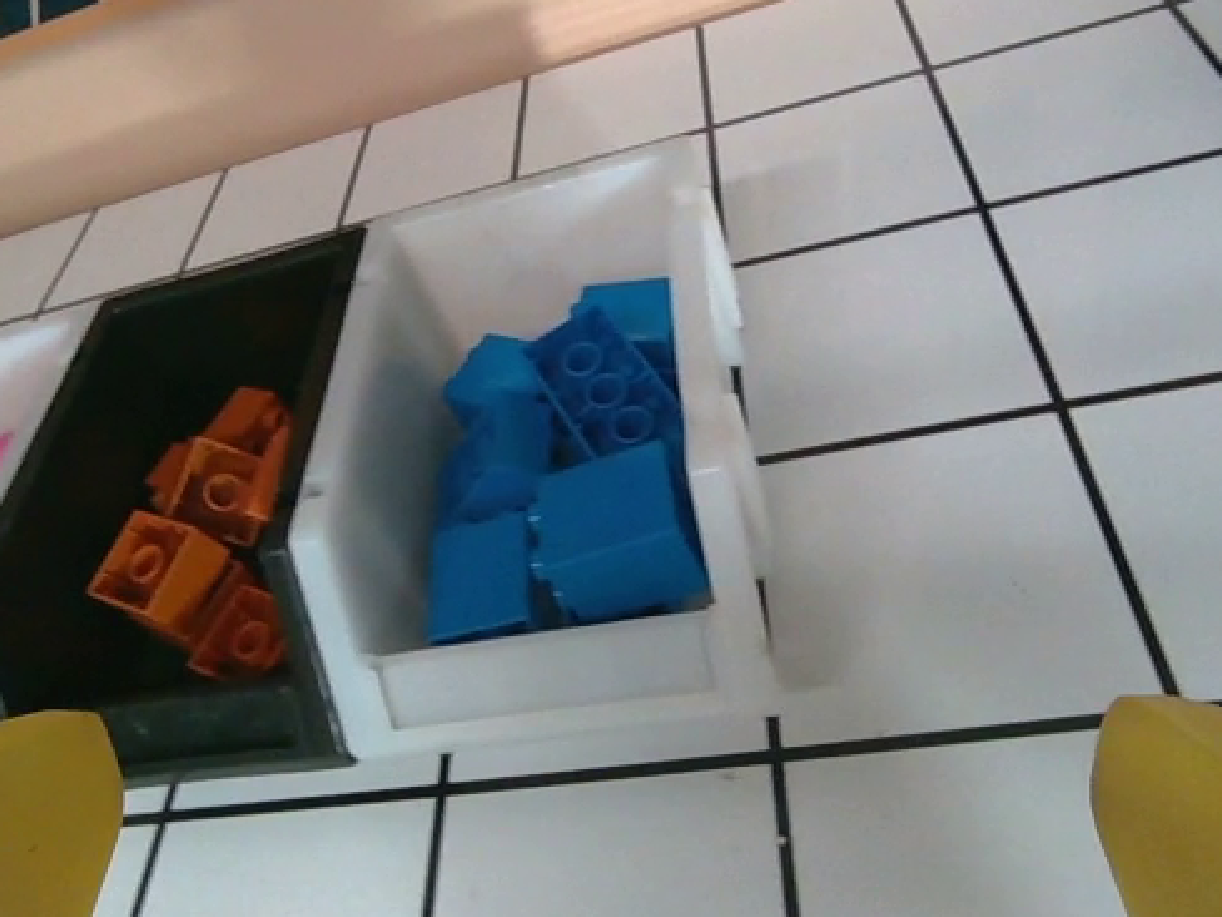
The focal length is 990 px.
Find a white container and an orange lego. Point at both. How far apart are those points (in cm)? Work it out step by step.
White container: pixel (459, 271), depth ≈ 36.3 cm
Orange lego: pixel (159, 575), depth ≈ 32.5 cm
Gap across the image ≈ 14.1 cm
Depth gap = 36.3 − 32.5 = 3.8 cm
Straight-line distance = √(gap across the image² + depth gap²) = √(14.1² + 3.8²) = 14.6 cm
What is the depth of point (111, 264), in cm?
57.9
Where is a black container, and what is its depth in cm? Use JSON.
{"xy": [164, 354], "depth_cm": 39.7}
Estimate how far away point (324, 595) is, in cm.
26.7
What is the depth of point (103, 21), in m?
0.552
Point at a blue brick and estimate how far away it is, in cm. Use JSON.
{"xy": [614, 554], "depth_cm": 26.0}
